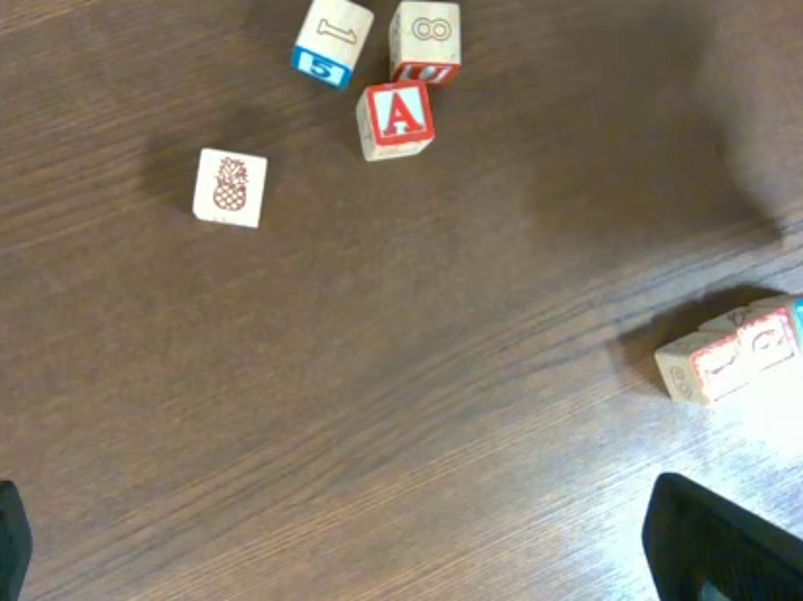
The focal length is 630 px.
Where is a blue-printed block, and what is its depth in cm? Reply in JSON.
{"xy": [311, 63], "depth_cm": 31.0}
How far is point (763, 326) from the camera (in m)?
0.318
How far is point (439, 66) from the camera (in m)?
0.310
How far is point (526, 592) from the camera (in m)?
0.334
